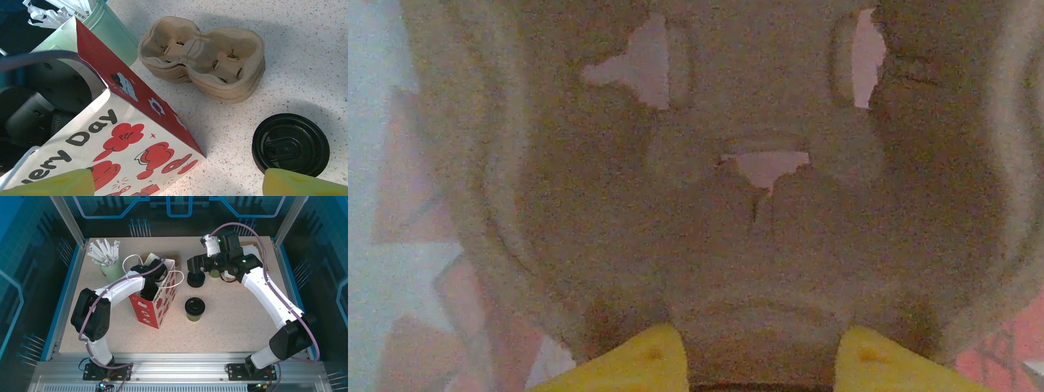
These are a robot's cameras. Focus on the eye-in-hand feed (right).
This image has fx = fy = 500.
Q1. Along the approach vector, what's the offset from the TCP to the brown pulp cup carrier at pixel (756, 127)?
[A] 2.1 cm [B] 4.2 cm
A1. B

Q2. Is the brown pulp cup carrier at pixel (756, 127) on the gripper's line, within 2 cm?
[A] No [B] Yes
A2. A

